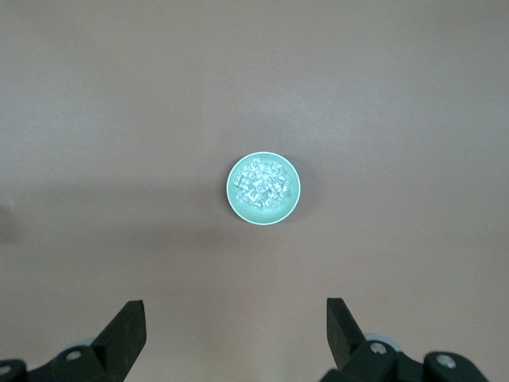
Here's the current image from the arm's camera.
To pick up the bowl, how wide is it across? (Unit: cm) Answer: Roughly 13.6 centimetres.
